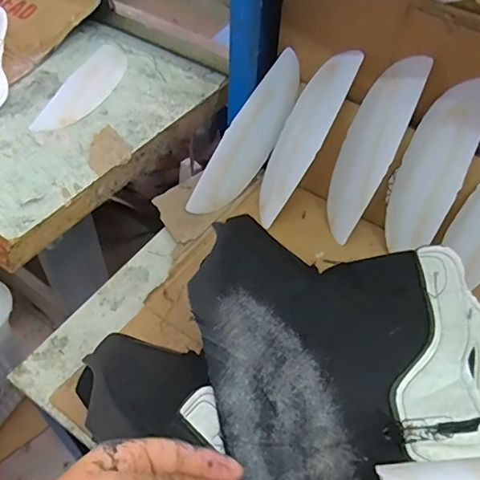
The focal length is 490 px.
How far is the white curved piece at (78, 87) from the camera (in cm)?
69.9
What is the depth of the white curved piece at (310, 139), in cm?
59.1
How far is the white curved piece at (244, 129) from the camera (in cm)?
60.5
